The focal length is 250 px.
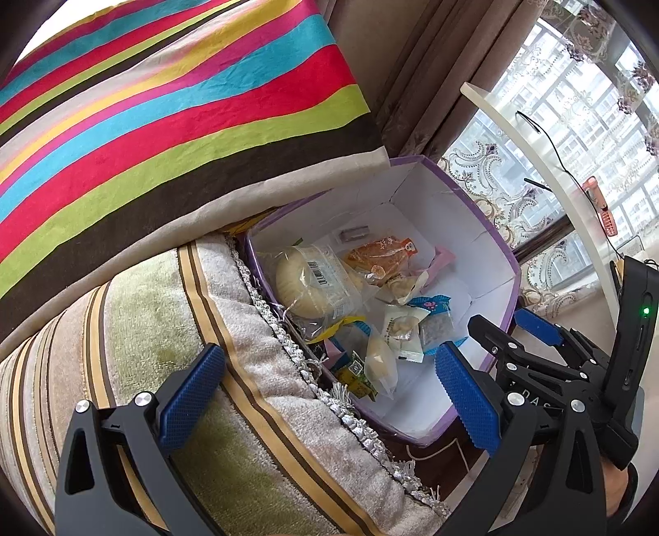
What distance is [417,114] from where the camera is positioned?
65.5 cm

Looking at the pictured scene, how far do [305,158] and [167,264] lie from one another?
0.155 meters

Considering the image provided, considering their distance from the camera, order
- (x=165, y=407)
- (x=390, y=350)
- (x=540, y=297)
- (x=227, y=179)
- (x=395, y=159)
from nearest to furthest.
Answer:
1. (x=165, y=407)
2. (x=227, y=179)
3. (x=390, y=350)
4. (x=395, y=159)
5. (x=540, y=297)

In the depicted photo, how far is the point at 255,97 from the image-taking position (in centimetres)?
24.3

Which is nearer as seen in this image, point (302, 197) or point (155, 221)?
point (155, 221)

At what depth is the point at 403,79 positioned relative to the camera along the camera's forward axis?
2.140 ft

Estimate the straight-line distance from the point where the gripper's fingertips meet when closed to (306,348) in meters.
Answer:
0.053

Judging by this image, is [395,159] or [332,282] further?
[395,159]

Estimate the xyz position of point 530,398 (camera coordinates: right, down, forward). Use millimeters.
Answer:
(112, 70, 96)

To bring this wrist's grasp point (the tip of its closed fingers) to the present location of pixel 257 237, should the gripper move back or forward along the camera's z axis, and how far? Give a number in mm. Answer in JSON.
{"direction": "forward", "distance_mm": 85}

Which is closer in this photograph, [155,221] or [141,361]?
[141,361]

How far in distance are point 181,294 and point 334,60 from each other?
30.7cm

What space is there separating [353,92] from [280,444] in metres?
0.329

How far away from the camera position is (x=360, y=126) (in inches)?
10.06

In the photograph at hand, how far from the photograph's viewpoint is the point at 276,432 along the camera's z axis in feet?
0.289

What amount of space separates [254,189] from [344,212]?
0.187 metres

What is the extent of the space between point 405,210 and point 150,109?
424mm

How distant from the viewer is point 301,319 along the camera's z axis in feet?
0.708

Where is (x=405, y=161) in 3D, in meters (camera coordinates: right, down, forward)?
(0.108, -0.162, 0.327)

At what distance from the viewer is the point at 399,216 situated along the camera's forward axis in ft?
1.397

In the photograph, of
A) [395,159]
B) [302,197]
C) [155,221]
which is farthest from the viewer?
[395,159]

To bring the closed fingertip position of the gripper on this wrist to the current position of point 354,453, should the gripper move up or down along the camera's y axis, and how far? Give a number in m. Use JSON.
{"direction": "down", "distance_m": 0.049}

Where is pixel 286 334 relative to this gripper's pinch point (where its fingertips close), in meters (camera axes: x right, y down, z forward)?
(-0.026, 0.001, 0.017)

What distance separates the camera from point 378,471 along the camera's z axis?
0.304 feet

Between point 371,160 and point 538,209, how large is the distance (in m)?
0.949

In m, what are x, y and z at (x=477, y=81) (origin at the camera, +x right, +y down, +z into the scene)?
(0.411, -0.541, 0.465)

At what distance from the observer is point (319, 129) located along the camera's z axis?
0.249 meters
